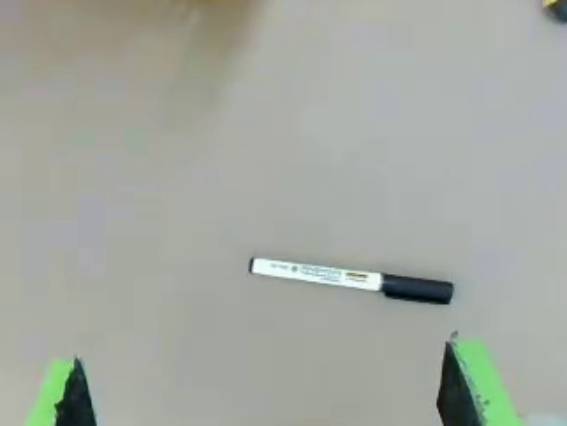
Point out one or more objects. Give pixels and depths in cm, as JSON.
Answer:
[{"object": "table", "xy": [125, 183], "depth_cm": 43.3}]

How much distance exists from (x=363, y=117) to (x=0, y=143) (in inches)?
10.37

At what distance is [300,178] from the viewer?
1.404 feet

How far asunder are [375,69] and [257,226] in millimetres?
133

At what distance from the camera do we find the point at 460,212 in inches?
16.67

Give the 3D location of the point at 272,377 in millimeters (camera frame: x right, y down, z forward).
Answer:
(-7, 114, 430)

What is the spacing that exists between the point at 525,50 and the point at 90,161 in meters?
0.318

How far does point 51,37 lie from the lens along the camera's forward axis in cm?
43.3

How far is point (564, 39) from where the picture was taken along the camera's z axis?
1.369 ft

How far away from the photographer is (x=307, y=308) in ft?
1.407

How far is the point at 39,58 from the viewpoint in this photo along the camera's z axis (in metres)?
0.434

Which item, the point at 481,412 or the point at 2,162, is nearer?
the point at 481,412

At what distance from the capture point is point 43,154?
0.435 metres

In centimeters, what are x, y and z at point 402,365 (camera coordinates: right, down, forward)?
(8.2, 10.5, 42.6)

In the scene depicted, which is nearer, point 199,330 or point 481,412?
point 481,412

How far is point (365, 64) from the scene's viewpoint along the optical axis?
0.424 m

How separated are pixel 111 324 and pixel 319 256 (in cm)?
15.4
